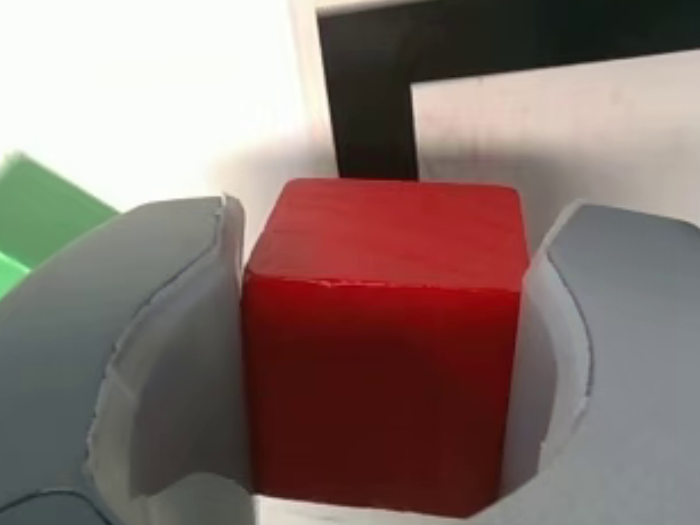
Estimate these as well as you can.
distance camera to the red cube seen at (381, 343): 12.2 cm
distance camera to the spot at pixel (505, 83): 19.5 cm
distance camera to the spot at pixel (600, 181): 20.5 cm
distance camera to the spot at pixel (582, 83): 19.5 cm
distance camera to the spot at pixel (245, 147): 20.4 cm
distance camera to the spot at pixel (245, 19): 19.0 cm
